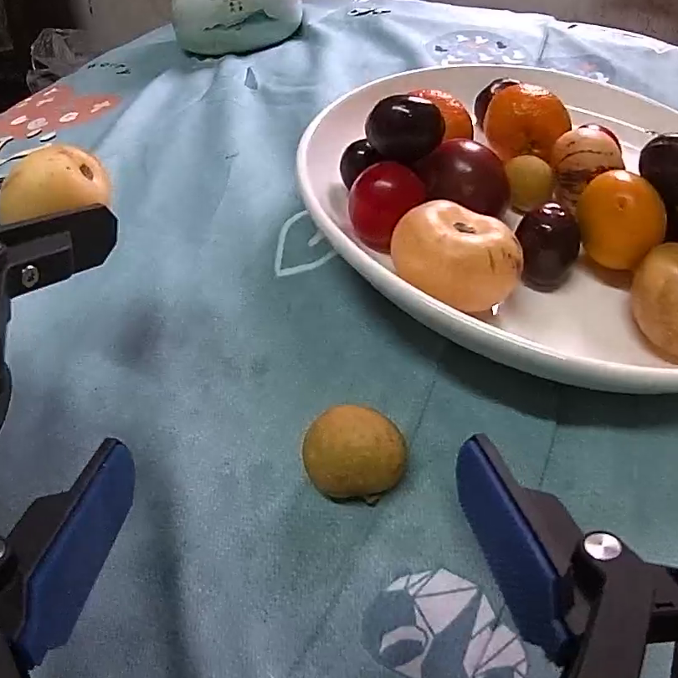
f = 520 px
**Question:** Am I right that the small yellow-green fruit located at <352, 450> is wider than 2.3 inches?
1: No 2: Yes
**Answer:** 1

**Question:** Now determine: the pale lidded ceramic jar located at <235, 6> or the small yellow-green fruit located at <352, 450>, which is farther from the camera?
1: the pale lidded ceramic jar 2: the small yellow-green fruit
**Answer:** 1

